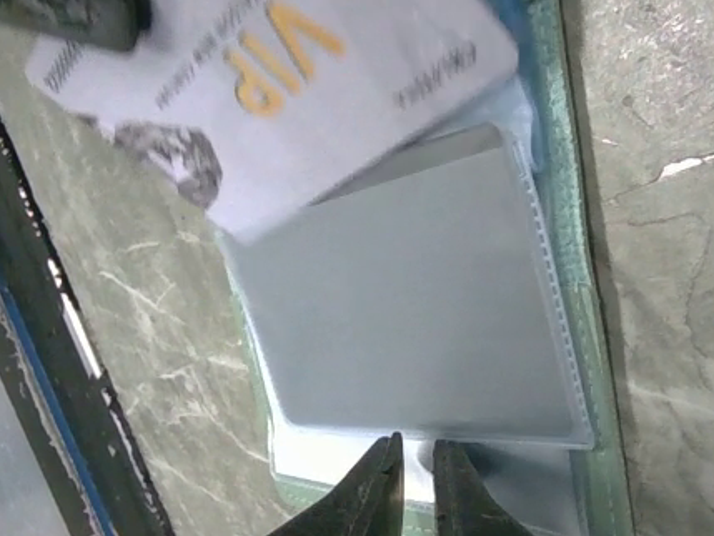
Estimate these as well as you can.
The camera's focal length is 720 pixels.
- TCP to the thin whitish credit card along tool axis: 3.7 centimetres
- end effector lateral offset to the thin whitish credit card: 2.0 centimetres left
